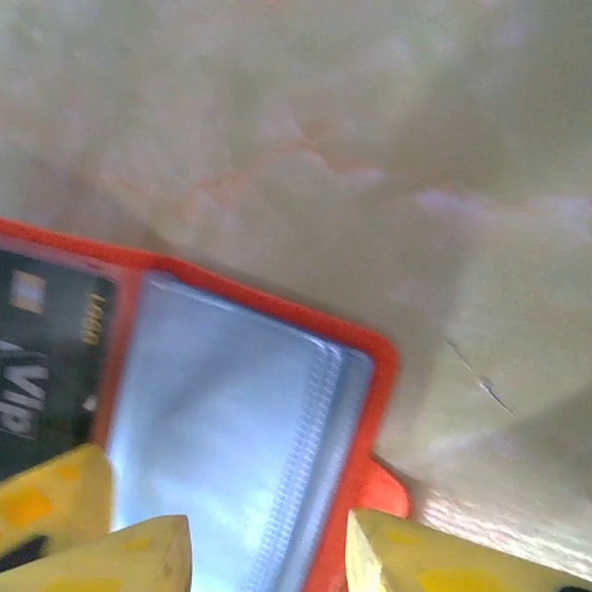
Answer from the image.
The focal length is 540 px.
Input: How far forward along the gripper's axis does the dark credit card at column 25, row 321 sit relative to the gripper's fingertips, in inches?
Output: 3.0 in.
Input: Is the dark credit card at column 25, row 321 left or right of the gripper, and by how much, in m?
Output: For the dark credit card at column 25, row 321: 0.071 m left.
